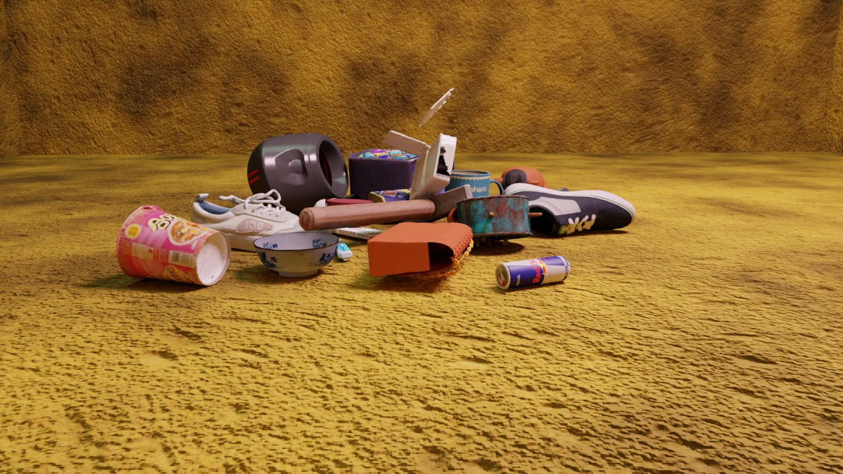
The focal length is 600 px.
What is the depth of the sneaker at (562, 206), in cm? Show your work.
Edges: (504, 193), (633, 206)
True size across the line of sight: about 22.5 cm
Size in pixels = sqrt((633 - 504)^2 + (206 - 193)^2) = 130 px
Distance from the camera = focal length * true size / size in pixels = 600 * 22.5 / 130 = 103.8 cm
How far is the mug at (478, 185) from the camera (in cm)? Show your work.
Edges: (446, 187), (503, 191)
True size across the line of sight: about 10.6 cm
Size in pixels = sqrt((503 - 446)^2 + (191 - 187)^2) = 57 px
Distance from the camera = focal length * true size / size in pixels = 600 * 10.6 / 57 = 111.6 cm
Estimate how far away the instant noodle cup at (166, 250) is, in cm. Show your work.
Edges: (117, 239), (230, 252)
True size across the line of sight: about 14.5 cm
Size in pixels = sqrt((230 - 117)^2 + (252 - 239)^2) = 114 px
Distance from the camera = focal length * true size / size in pixels = 600 * 14.5 / 114 = 76.3 cm
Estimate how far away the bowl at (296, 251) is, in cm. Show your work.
Edges: (254, 247), (339, 241)
True size across the line of sight: about 11.4 cm
Size in pixels = sqrt((339 - 254)^2 + (247 - 241)^2) = 85 px
Distance from the camera = focal length * true size / size in pixels = 600 * 11.4 / 85 = 80.5 cm
